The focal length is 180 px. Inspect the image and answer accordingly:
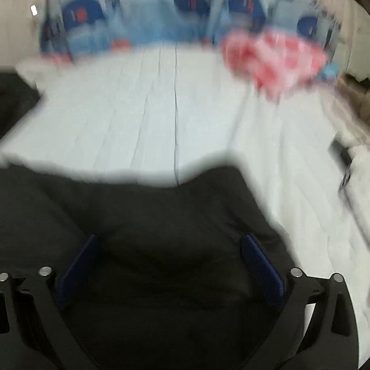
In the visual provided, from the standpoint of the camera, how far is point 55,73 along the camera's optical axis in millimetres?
429

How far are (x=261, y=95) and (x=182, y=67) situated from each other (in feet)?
0.622

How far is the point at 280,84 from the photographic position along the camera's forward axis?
0.318 m

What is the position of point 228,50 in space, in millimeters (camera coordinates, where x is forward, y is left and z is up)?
(355, -123, 351)

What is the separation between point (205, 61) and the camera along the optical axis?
0.357m

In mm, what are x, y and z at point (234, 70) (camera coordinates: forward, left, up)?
(335, -121, 264)

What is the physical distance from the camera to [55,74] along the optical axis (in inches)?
16.70

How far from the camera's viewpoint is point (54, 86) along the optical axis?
0.362m

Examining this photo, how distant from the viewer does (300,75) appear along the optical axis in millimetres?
339

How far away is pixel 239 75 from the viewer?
0.322 metres

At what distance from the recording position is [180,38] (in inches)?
21.79
